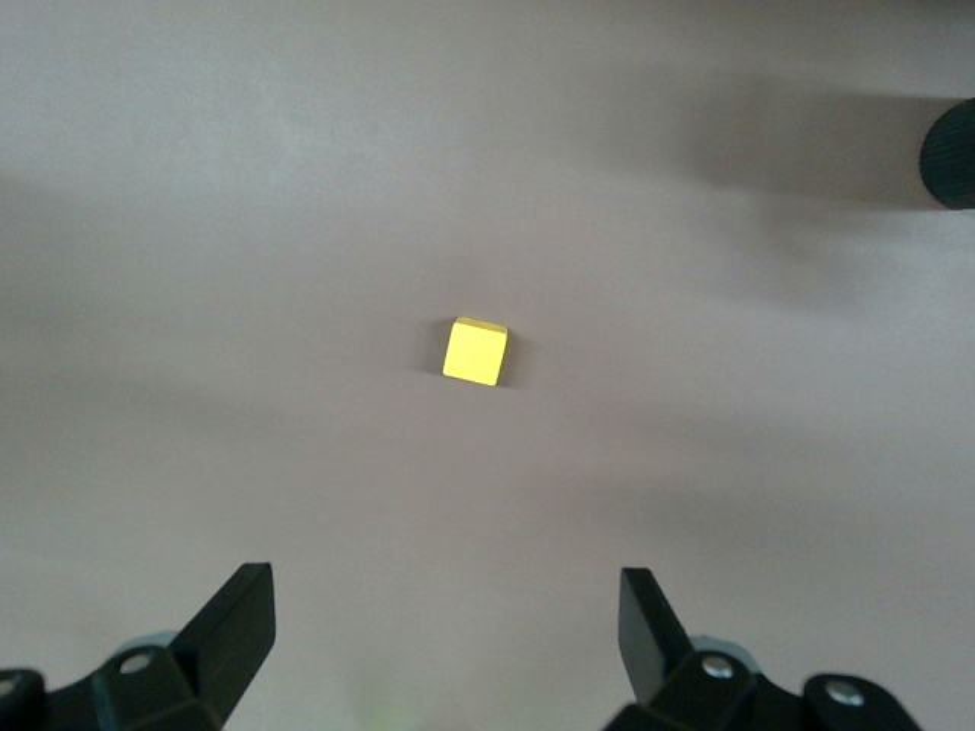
Q: teleop here, will the yellow block at (476, 349) fit between the pads at 2 cm open?
A: no
